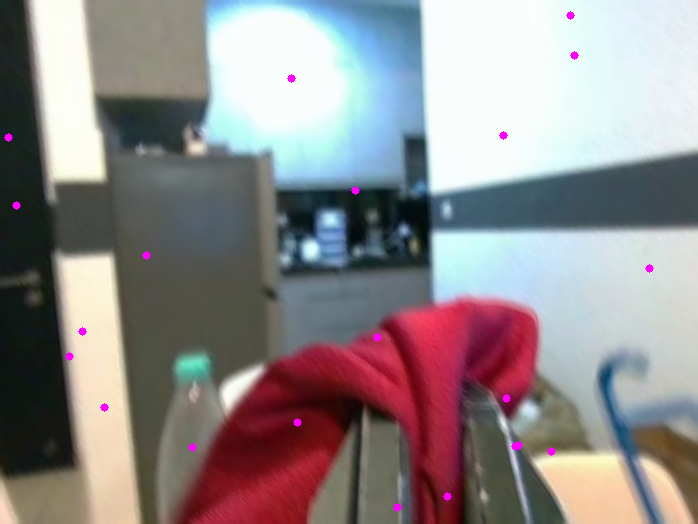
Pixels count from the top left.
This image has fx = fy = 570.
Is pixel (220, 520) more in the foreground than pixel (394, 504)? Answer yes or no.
No.
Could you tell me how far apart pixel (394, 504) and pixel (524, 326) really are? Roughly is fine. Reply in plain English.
approx 6 cm
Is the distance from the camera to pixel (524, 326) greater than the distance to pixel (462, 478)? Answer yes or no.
Yes.
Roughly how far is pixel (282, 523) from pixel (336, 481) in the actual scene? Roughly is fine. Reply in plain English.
I get 2 cm.
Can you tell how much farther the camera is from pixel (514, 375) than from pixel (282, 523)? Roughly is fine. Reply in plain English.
It's 2 cm deeper.
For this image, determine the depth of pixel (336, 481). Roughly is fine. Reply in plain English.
The camera is 8 cm from pixel (336, 481).
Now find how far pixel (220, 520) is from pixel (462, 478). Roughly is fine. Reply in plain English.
That's roughly 4 cm.
